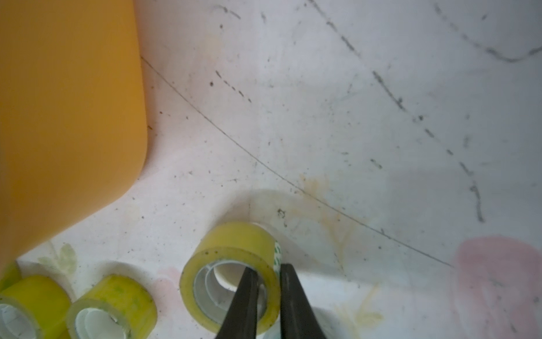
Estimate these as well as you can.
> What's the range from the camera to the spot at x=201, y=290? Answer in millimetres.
96
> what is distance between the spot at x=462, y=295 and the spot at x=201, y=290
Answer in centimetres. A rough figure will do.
13
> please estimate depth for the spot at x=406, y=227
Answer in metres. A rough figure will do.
0.10
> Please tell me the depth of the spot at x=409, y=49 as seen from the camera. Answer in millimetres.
80
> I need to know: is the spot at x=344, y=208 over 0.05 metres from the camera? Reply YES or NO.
YES
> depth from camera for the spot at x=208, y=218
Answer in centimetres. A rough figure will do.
11
